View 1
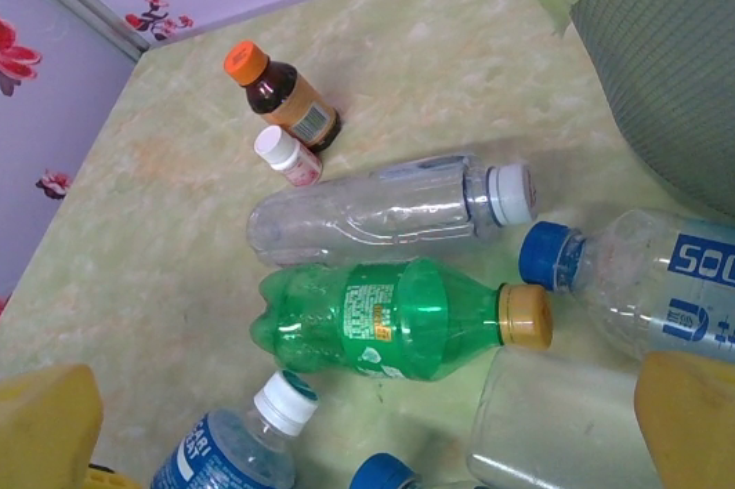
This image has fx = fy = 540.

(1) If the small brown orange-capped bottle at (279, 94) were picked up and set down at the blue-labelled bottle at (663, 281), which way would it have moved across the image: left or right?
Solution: Right.
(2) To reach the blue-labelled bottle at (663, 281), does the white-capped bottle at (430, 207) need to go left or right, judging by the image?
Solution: Right.
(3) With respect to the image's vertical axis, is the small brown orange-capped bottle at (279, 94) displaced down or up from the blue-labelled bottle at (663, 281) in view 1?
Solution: Up.
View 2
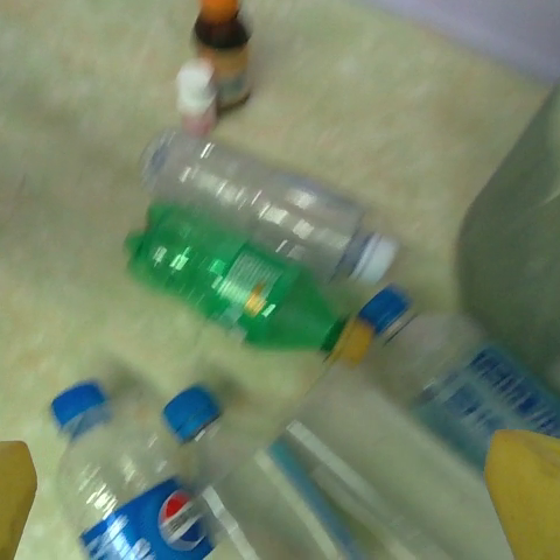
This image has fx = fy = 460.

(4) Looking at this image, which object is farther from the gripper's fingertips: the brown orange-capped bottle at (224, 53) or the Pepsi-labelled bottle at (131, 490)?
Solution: The brown orange-capped bottle.
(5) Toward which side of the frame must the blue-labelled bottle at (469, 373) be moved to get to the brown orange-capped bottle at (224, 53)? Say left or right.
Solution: Left.
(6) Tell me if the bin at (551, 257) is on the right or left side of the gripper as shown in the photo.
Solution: Right.
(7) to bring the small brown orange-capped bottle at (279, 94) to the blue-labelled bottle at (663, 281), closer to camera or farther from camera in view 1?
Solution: Closer.
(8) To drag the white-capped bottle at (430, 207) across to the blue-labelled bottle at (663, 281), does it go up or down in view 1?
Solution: Down.
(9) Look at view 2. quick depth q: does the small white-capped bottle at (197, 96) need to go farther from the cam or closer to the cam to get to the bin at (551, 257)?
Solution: Closer.
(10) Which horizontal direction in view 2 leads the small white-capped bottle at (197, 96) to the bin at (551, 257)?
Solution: Right.
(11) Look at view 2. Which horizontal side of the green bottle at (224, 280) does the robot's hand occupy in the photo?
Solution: Right.
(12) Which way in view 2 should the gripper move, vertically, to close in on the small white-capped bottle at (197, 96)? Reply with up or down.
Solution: Up.
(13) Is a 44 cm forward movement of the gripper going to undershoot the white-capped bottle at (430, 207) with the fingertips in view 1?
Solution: No.
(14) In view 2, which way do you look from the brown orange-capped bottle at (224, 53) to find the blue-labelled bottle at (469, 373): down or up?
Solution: Down.
